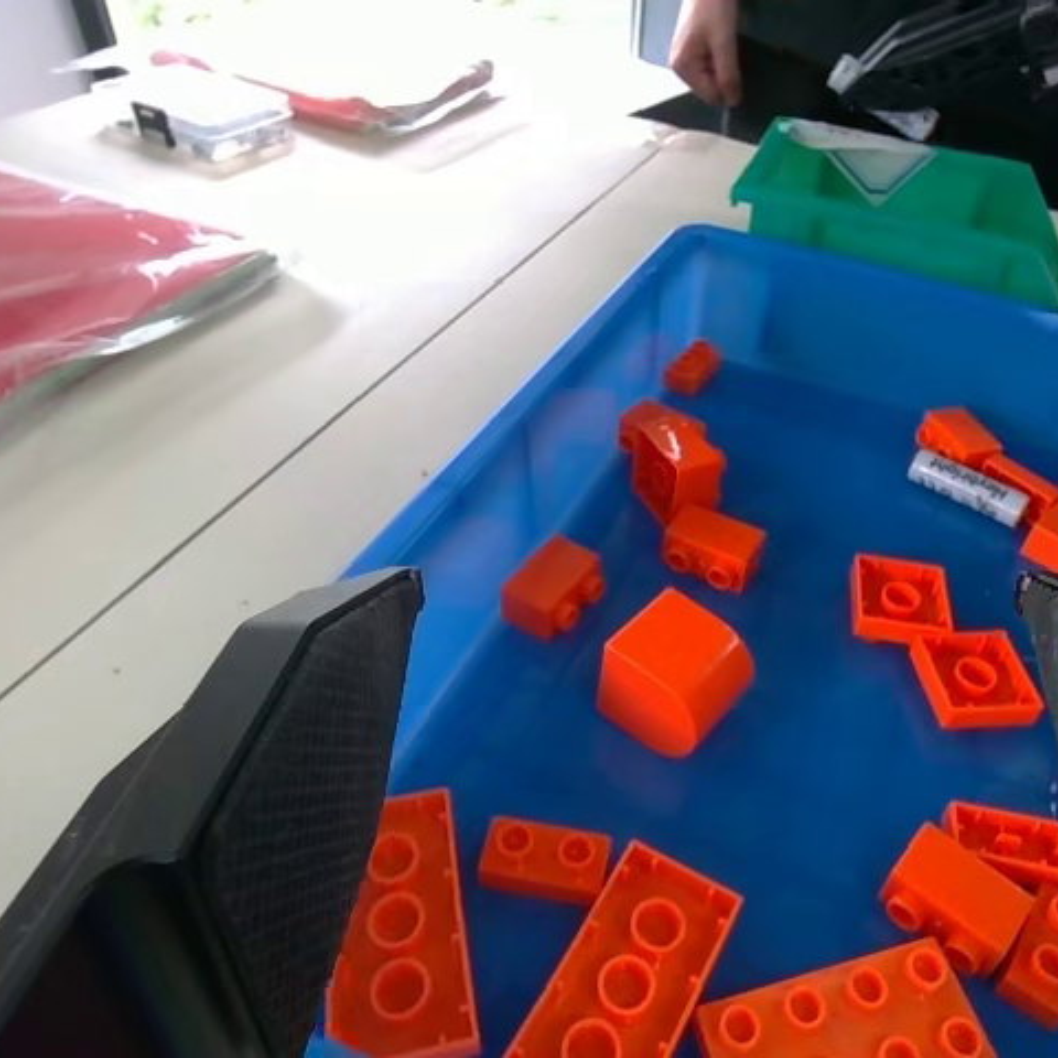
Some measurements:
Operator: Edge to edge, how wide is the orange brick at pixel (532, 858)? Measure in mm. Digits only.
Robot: 16
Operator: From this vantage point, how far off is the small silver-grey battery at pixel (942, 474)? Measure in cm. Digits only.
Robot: 33.1
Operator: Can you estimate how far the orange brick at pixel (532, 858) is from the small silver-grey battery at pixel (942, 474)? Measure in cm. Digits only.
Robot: 21.3
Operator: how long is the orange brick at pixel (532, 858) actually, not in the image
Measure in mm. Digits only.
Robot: 30
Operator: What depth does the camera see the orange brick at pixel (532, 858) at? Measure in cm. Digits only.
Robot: 20.8
